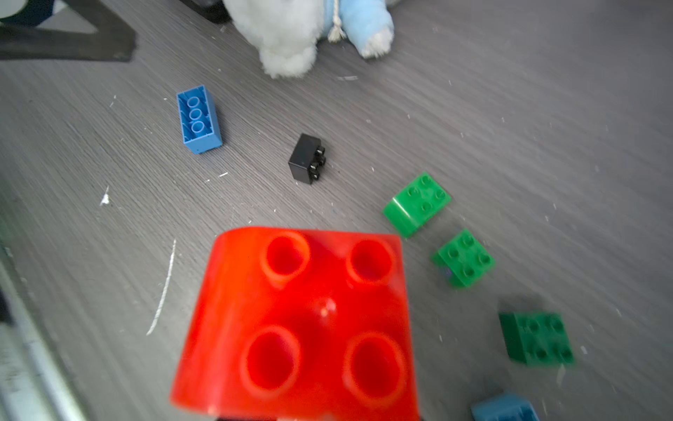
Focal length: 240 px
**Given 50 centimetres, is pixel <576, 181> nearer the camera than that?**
yep

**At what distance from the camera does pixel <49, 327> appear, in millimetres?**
213 millimetres

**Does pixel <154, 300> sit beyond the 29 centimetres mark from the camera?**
nope

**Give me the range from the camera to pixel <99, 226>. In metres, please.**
0.240 metres

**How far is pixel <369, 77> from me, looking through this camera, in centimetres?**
26.9 centimetres

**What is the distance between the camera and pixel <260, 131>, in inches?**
10.2 inches

